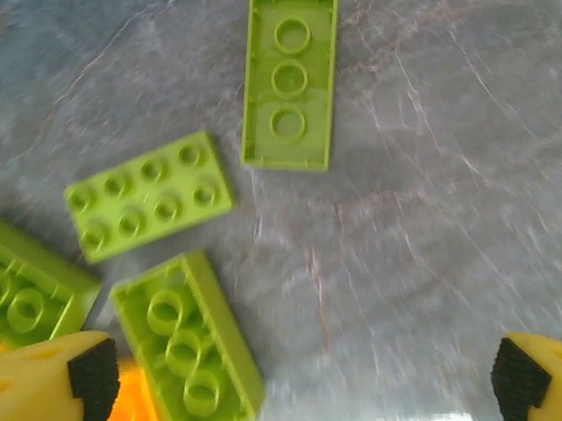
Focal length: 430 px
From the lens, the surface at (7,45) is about 18.5 cm away.
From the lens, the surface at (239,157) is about 17.1 cm away.
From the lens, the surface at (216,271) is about 17.6 cm away.
